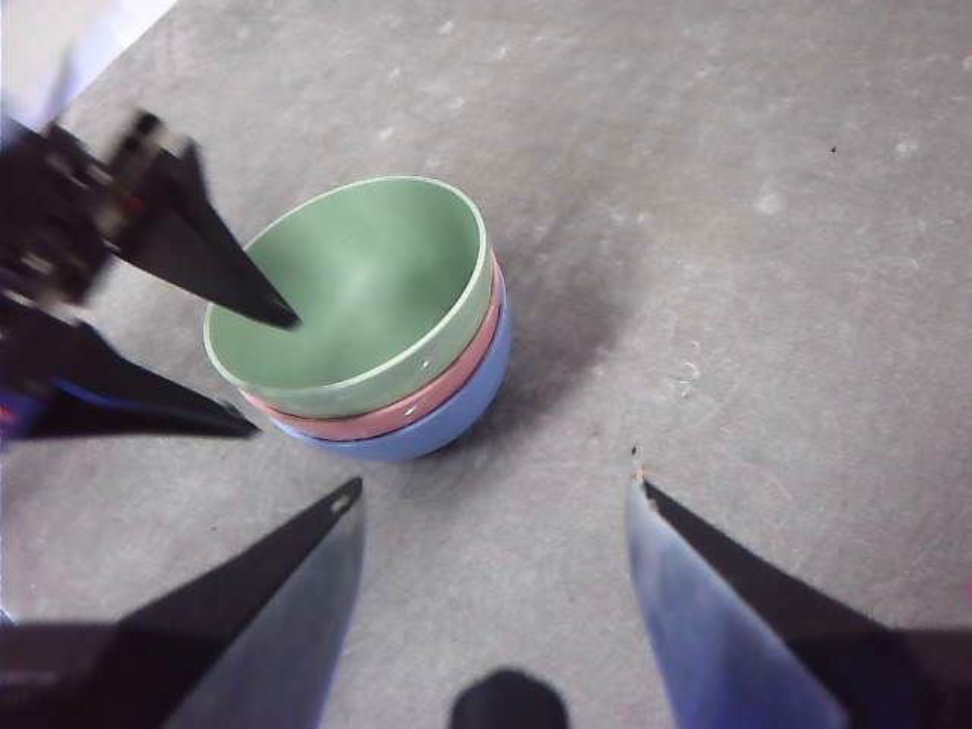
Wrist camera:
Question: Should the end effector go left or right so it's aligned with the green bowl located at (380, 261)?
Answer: Left

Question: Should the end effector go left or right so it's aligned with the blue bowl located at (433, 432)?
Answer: Left

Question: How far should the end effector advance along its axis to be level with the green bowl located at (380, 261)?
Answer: 29.8 cm

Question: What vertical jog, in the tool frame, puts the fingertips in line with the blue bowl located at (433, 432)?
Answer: 8.6 cm down

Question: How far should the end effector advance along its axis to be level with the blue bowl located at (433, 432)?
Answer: 19.5 cm

